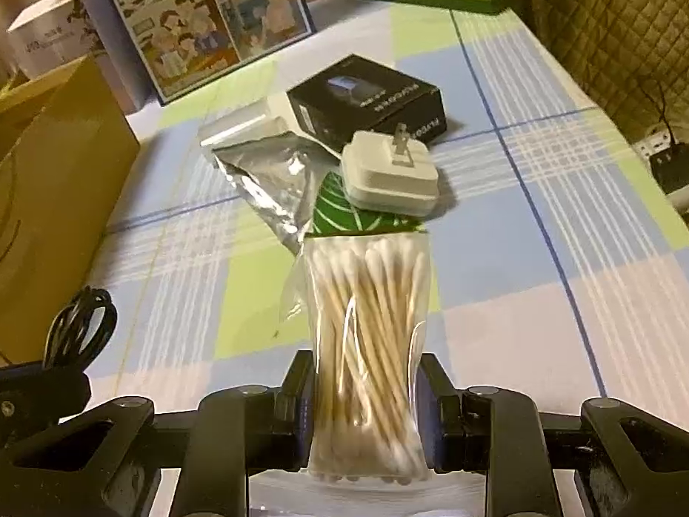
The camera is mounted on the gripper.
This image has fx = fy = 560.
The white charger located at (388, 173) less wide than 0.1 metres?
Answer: Yes
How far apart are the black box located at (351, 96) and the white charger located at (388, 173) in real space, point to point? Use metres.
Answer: 0.121
